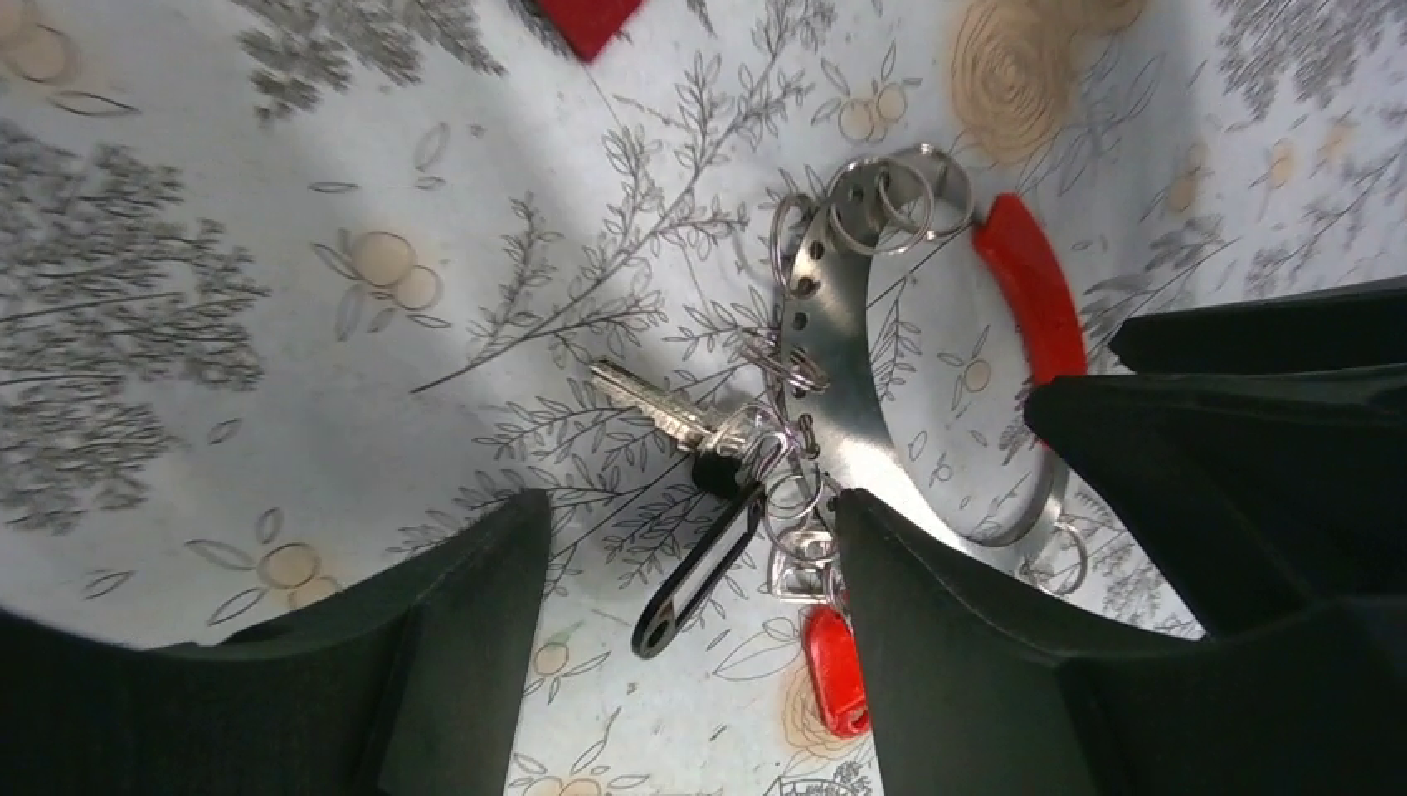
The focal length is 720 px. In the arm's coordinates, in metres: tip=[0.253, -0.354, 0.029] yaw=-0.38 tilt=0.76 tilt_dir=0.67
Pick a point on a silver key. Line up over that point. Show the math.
Silver key: pixel (656, 403)
Spot straight below the gripper: (667, 473)
Error right in the picture ≈ -0.003 m
Error up in the picture ≈ 0.016 m
Picture right, in the arm's axes = (cos(yaw), sin(yaw)) = (cos(-0.38), sin(-0.38)) = (0.929, -0.371)
Picture up, in the arm's axes = (-sin(yaw), cos(yaw)) = (0.371, 0.929)
Move = error right × picture right + error up × picture up = -0.003 × (0.929, -0.371) + 0.016 × (0.371, 0.929) = (0.003, 0.016) m
New position = tip + move = (0.253, -0.354) + (0.003, 0.016) = (0.256, -0.338) m
Distance to move = √(0.003² + 0.016²) = 0.016 m
Already lined up (within 0.02 m)? 0.016 < 0.02, so yes
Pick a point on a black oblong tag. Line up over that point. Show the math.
Black oblong tag: pixel (697, 572)
Spot straight below the gripper: (667, 473)
Error right in the picture ≈ 0.001 m
Error up in the picture ≈ -0.020 m
Picture right, in the arm's axes = (cos(yaw), sin(yaw)) = (cos(-0.38), sin(-0.38)) = (0.929, -0.371)
Picture up, in the arm's axes = (-sin(yaw), cos(yaw)) = (0.371, 0.929)
Move = error right × picture right + error up × picture up = 0.001 × (0.929, -0.371) + (-0.020) × (0.371, 0.929) = (-0.006, -0.019) m
New position = tip + move = (0.253, -0.354) + (-0.006, -0.019) = (0.247, -0.373) m
Distance to move = √((-0.006)² + (-0.019)²) = 0.01992 m
Already lined up (within 0.02 m)? 0.01992 < 0.02, so yes
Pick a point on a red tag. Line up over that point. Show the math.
Red tag: pixel (835, 669)
Spot straight below the gripper: (667, 473)
Error right in the picture ≈ 0.049 m
Error up in the picture ≈ -0.064 m
Picture right, in the arm's axes = (cos(yaw), sin(yaw)) = (cos(-0.38), sin(-0.38)) = (0.929, -0.371)
Picture up, in the arm's axes = (-sin(yaw), cos(yaw)) = (0.371, 0.929)
Move = error right × picture right + error up × picture up = 0.049 × (0.929, -0.371) + (-0.064) × (0.371, 0.929) = (0.022, -0.078) m
New position = tip + move = (0.253, -0.354) + (0.022, -0.078) = (0.275, -0.432) m
Distance to move = √(0.022² + (-0.078)²) = 0.081 m
Already lined up (within 0.02 m)? 0.081 ≥ 0.02, so no
